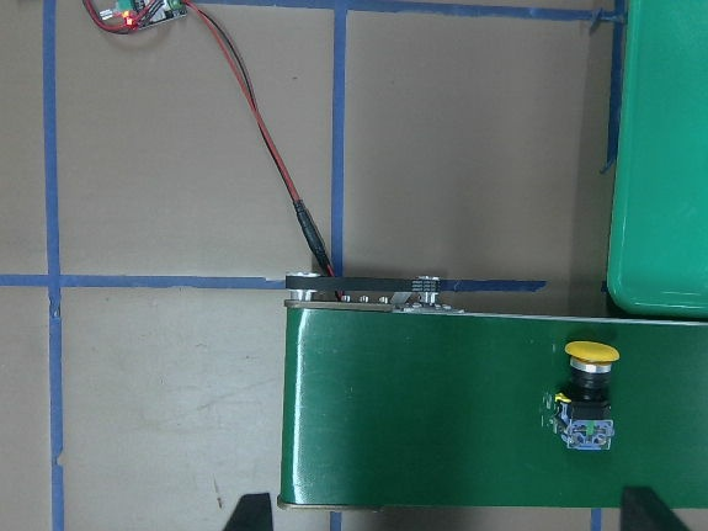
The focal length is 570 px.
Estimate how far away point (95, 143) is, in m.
0.478
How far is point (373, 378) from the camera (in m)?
0.431
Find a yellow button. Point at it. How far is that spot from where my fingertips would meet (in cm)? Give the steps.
Where the fingertips would meet: pixel (441, 502), depth ~ 16.0 cm
Yellow button: pixel (589, 351), depth ~ 42.9 cm
Forward = object depth - fingertip depth = 42.9 - 16.0 = 26.9 cm
Right of the fingertips ~ 13.1 cm
Down from the fingertips ~ -1.7 cm
Straight-line distance = sqrt(forward**2 + right**2 + down**2) = sqrt(26.9**2 + 13.1**2 + (-1.7)**2) = 30.0 cm
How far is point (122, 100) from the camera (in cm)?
47.7
